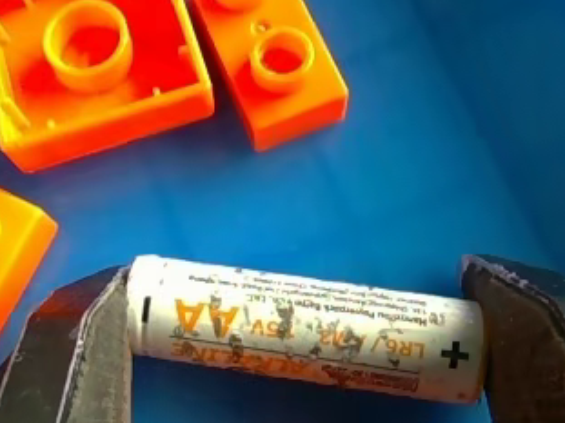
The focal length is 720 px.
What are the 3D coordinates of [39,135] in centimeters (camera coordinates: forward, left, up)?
(10.4, 3.6, 1.1)

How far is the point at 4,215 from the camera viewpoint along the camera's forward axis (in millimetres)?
103

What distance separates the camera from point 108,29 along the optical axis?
4.39 inches

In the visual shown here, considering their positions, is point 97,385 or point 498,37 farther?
point 498,37

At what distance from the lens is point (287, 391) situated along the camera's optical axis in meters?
0.106

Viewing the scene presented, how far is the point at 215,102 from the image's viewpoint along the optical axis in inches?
4.76

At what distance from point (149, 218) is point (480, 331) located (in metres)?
0.053

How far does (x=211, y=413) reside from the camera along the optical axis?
0.105 metres

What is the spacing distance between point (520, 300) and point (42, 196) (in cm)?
7.4

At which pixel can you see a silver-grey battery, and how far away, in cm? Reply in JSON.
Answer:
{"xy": [302, 333], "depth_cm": 9.4}

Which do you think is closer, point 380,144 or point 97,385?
point 97,385

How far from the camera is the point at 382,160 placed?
11.8 cm

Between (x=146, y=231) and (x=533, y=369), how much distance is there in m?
0.061

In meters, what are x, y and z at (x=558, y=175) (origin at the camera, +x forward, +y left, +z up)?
(0.115, -0.043, 0.006)

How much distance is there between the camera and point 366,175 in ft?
0.385

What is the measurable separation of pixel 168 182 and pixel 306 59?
30 millimetres

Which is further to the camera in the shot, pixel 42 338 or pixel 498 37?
pixel 498 37

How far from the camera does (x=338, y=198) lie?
116 millimetres
